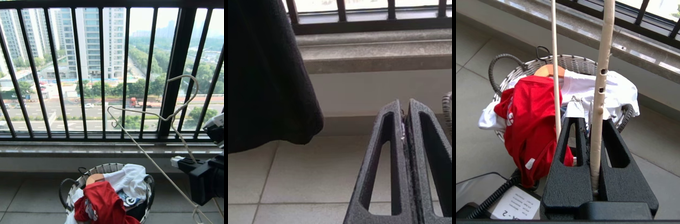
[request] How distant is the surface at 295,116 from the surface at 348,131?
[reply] 75.0 centimeters
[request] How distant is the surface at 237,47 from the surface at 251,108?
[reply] 5.8 centimeters
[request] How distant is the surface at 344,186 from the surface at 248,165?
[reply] 29.7 centimeters
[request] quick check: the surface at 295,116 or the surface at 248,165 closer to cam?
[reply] the surface at 295,116
